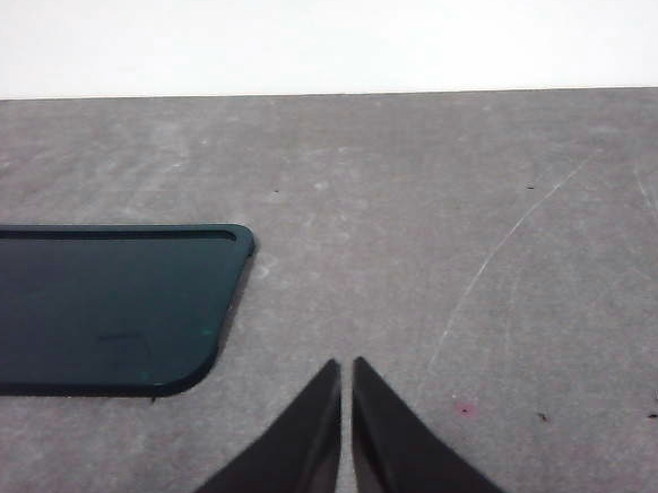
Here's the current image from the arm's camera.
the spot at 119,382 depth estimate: 0.27 metres
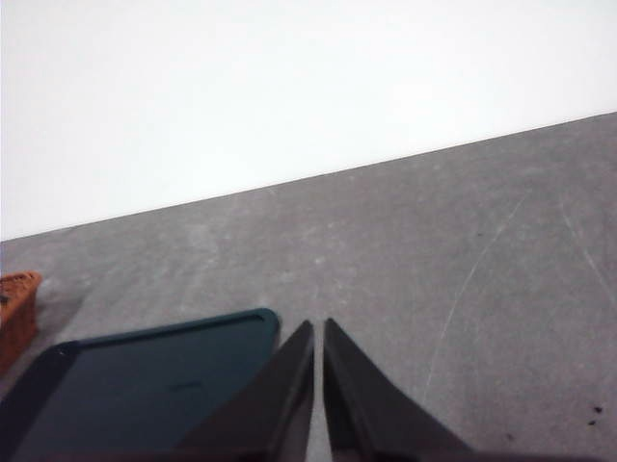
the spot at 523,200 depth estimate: 0.53 metres
